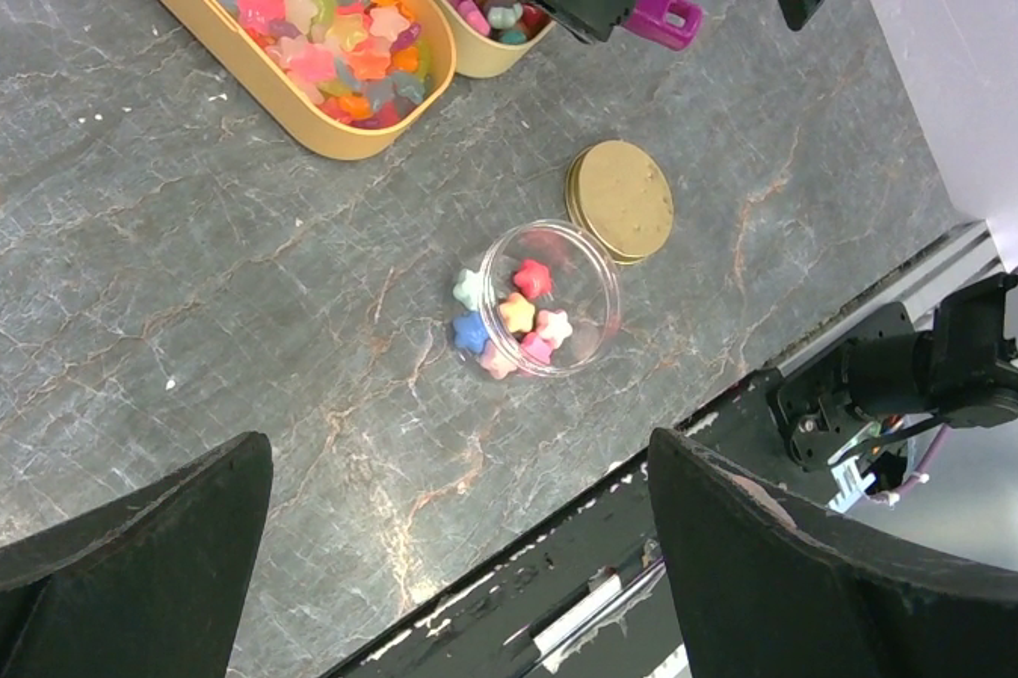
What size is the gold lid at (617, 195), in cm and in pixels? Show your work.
Actual size ~ 8.4 cm
Edges: (578, 156), (664, 242)
Apparent size = sqrt((664 - 578)**2 + (242 - 156)**2) = 122 px
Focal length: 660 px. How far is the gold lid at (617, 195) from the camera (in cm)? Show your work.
Depth = focal length * actual size / apparent size = 660 * 8.4 / 122 = 45.4 cm
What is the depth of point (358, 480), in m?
0.34
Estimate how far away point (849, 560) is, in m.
0.08
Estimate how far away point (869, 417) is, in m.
0.51
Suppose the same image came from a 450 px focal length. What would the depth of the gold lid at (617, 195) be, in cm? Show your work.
Depth = focal length * actual size / apparent size = 450 * 8.4 / 122 = 31.0 cm
